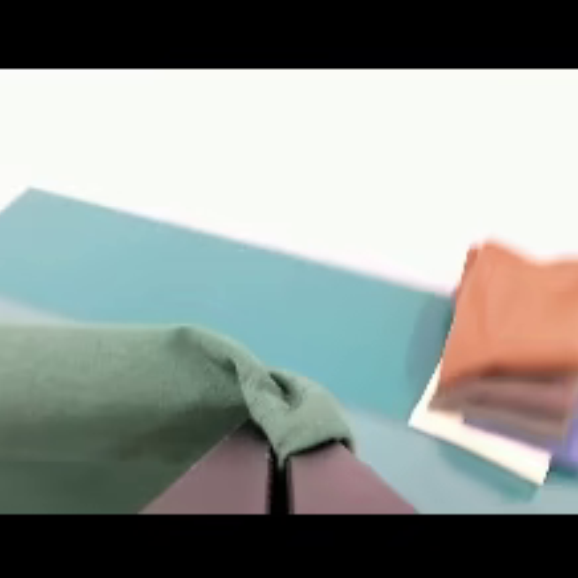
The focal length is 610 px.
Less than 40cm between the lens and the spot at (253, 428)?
Yes
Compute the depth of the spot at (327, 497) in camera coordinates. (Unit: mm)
108
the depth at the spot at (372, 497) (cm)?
10.8
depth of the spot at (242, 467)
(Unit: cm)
12.1
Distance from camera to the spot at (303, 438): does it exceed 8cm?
Yes
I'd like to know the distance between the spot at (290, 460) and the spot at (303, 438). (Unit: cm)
0.6
